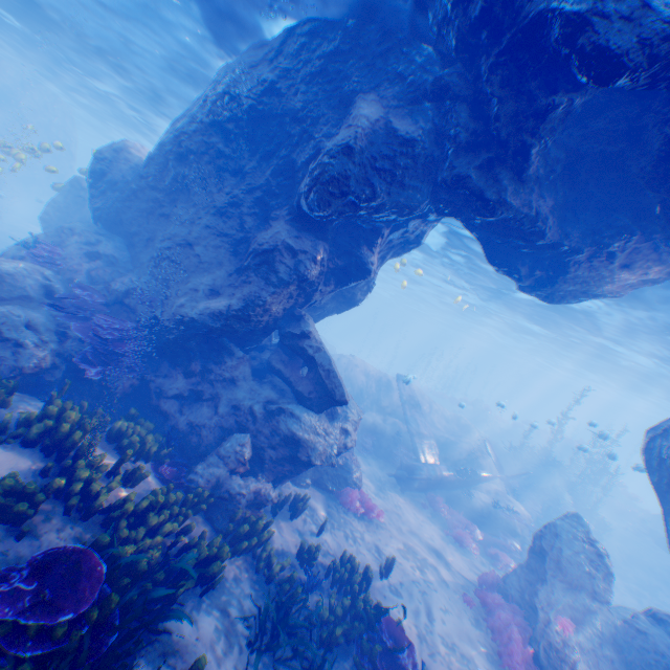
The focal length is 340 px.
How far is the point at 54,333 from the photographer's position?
29.2 ft

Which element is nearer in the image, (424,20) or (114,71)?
(424,20)

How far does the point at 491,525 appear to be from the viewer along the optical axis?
1708 centimetres

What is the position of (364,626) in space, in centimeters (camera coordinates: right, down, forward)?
(66, 649, 746)

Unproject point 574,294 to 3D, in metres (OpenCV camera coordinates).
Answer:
(7.61, -1.28, 10.66)

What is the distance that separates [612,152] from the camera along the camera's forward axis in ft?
23.3

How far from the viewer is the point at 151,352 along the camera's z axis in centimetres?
1034

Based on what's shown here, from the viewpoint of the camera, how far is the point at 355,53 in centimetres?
851

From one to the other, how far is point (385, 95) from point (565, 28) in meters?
3.92

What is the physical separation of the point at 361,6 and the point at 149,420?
11.2 meters

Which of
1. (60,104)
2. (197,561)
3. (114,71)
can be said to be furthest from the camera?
(60,104)

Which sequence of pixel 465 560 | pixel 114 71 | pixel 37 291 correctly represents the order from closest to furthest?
pixel 37 291 < pixel 465 560 < pixel 114 71

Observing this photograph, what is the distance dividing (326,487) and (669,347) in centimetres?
2266

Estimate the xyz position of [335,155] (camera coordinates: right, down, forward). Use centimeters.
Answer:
(1, -407, 760)

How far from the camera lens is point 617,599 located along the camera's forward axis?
18.2 metres

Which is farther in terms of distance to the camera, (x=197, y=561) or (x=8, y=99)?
(x=8, y=99)

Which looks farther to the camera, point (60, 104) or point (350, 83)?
point (60, 104)

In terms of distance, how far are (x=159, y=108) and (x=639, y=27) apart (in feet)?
84.8

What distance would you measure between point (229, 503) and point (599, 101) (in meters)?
11.9

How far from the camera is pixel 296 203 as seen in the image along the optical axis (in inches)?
364

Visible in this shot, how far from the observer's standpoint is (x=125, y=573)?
5098mm

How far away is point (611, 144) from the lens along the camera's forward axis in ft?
23.2

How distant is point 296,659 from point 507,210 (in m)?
10.3
